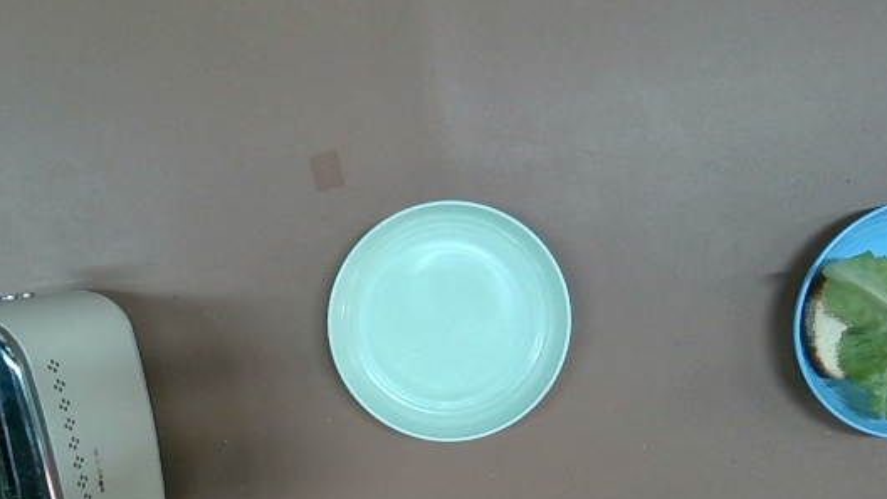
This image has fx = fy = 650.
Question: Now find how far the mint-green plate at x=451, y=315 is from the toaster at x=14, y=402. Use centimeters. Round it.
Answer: 33

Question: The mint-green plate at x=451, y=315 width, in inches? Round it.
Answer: 8

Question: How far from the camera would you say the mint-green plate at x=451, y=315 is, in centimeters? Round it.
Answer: 55

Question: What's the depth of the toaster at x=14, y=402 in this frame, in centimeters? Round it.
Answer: 39

